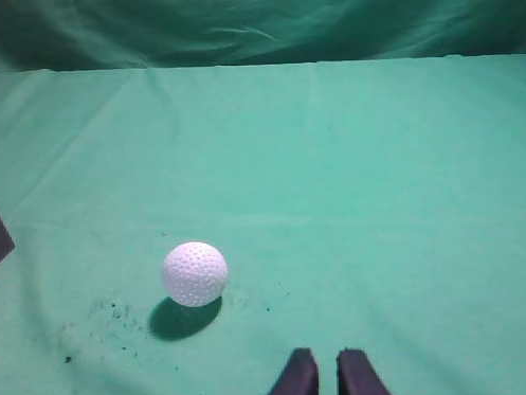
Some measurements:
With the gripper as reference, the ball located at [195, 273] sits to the left.
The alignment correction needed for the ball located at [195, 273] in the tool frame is 7 centimeters to the left and 7 centimeters down.
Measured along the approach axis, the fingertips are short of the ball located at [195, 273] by 17 centimeters.
